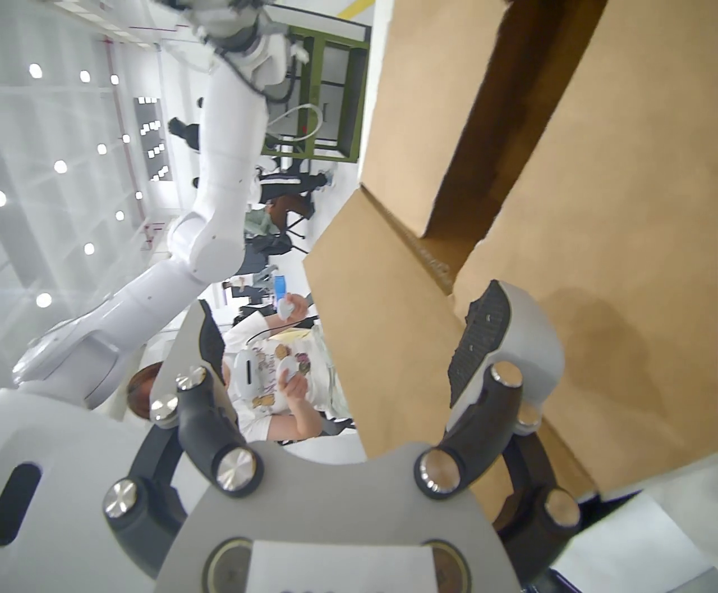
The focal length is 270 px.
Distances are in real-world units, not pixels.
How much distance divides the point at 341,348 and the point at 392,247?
0.339ft

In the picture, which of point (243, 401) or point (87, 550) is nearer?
point (87, 550)

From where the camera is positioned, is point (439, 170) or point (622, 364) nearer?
point (622, 364)

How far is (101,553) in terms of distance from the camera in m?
0.204

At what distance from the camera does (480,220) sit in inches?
9.53

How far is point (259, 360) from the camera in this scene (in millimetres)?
934

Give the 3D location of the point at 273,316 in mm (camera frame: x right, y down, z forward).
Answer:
(-303, 129, 1076)

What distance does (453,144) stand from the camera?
0.609ft

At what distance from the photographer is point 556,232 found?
11.4cm

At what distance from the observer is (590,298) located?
0.105m

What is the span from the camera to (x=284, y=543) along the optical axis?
47 mm

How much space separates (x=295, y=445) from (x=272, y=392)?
1.852ft

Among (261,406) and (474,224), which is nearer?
(474,224)

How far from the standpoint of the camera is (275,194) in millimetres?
2444

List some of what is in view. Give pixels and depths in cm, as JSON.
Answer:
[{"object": "box", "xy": [589, 225], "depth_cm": 10.1}]

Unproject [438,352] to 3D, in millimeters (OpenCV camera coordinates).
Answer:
(59, 45, 175)

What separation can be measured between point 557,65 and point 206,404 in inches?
13.36

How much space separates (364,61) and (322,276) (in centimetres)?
178.1
